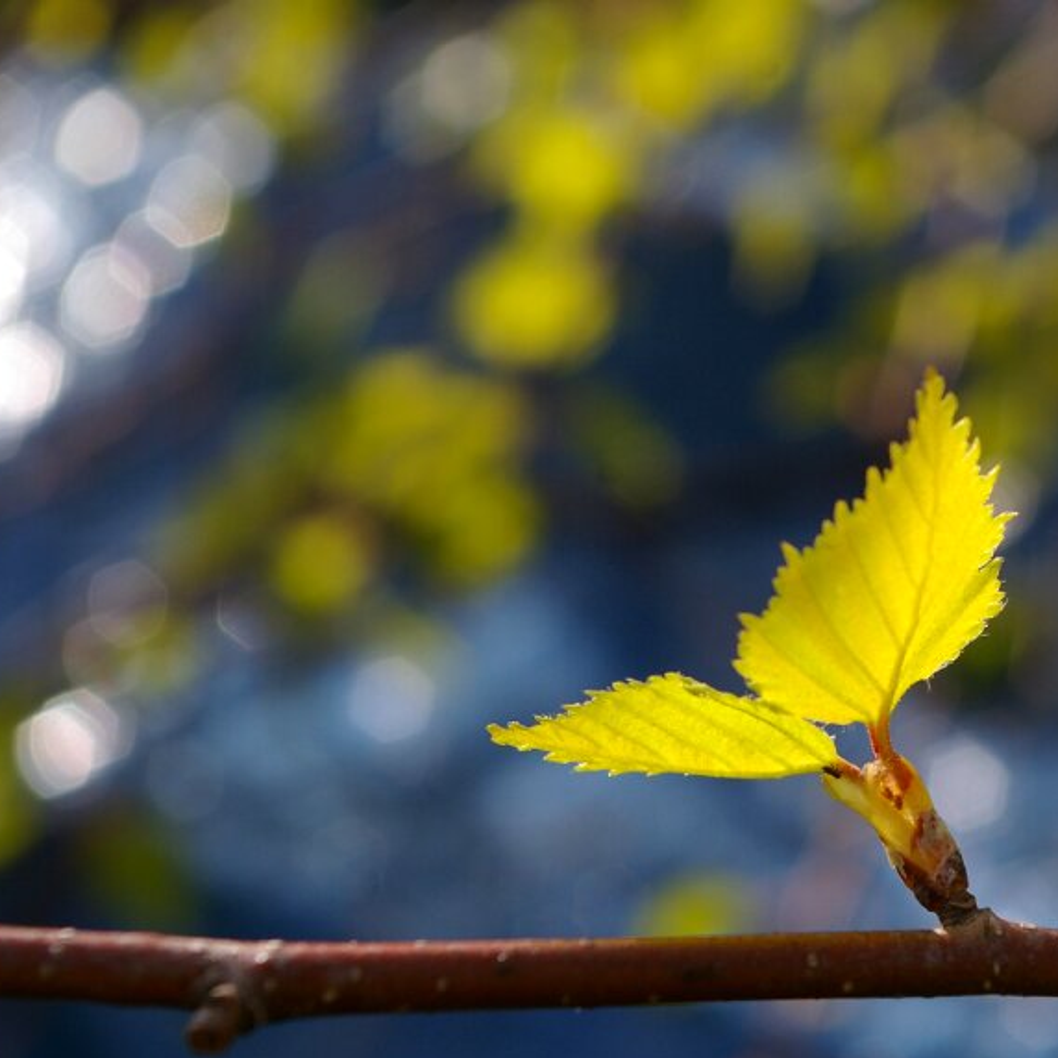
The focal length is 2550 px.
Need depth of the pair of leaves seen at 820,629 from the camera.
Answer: 0.116 m from the camera.
